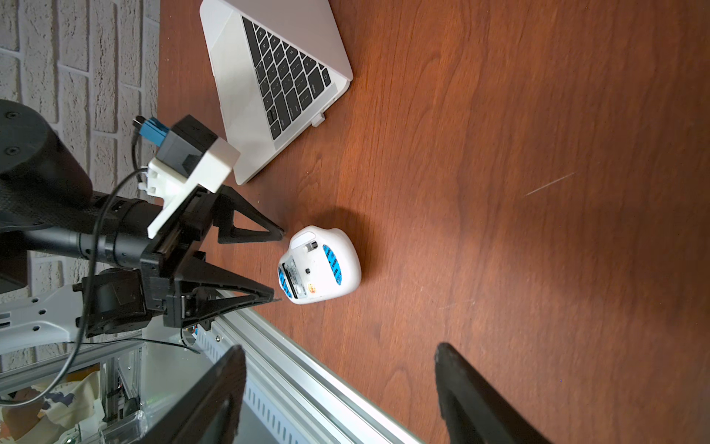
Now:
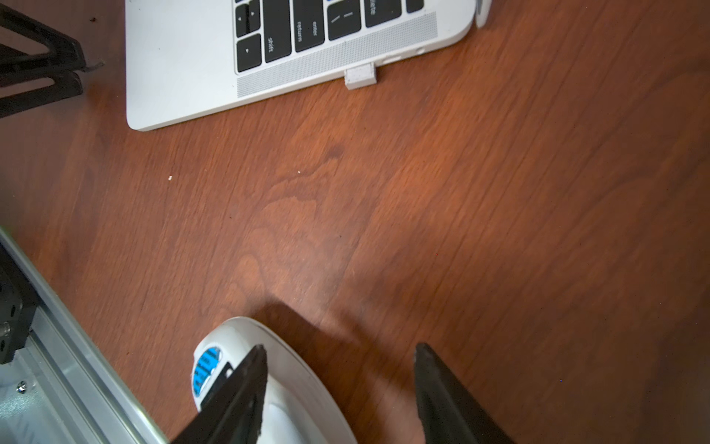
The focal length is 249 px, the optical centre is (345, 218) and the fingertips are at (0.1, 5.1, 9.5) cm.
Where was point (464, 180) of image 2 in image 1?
[368, 144]
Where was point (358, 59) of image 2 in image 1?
[314, 113]
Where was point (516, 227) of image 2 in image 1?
[392, 154]
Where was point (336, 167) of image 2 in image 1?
[321, 163]
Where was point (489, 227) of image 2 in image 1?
[382, 159]
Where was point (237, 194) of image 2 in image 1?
[287, 195]
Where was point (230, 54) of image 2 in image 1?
[268, 134]
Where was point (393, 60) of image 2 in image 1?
[327, 107]
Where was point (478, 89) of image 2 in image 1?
[363, 103]
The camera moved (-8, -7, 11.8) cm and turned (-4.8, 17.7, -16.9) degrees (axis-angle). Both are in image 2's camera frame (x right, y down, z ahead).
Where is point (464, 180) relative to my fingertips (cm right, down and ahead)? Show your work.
Same point in image 1: (368, 144)
Lens distortion: small
Corrected for the turn = (368, 144) rotated by (4.8, -17.7, 16.9) degrees = (316, 119)
Disparity in x = 316 - 464 = -148 px
Pixels from centre = 316 - 345 = -29 px
Depth = (focal length * move right - pixels from centre * move ahead) / disparity = (249 * (-8) - (-29) * 11.8) / (-148) = (-1992 - (-342.2)) / (-148) = -1649.8 / (-148) = 11.1 cm
Right of the camera = (x - centre x) * depth / focal length = (464 - 345) * 11.1 / 249 = 5.3 cm
Down from the camera = (y - centre y) * depth / focal length = (180 - 218) * 11.1 / 249 = -1.7 cm
Offset = (right, down, depth) - fingertips = (5.3, -1.7, 11.1) - (0.1, 5.1, 9.5) = (5.2, -6.8, 1.6) cm
Would the fingertips close on that exact spot? no
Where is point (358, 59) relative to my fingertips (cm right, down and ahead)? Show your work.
Same point in image 1: (314, 113)
Lens distortion: small
Corrected for the turn = (314, 113) rotated by (4.8, -17.7, 16.9) degrees = (269, 62)
Disparity in x = 269 - 358 = -89 px
Pixels from centre = 269 - 345 = -76 px
Depth = (focal length * move right - pixels from centre * move ahead) / disparity = (249 * (-8) - (-76) * 11.8) / (-89) = (-1992 - (-896.8)) / (-89) = -1095.2 / (-89) = 12.3 cm
Right of the camera ~ 0.7 cm
Down from the camera ~ -7.4 cm
Offset = (right, down, depth) - fingertips = (0.7, -7.4, 12.3) - (0.1, 5.1, 9.5) = (0.6, -12.5, 2.8) cm
Would the fingertips close on that exact spot? no
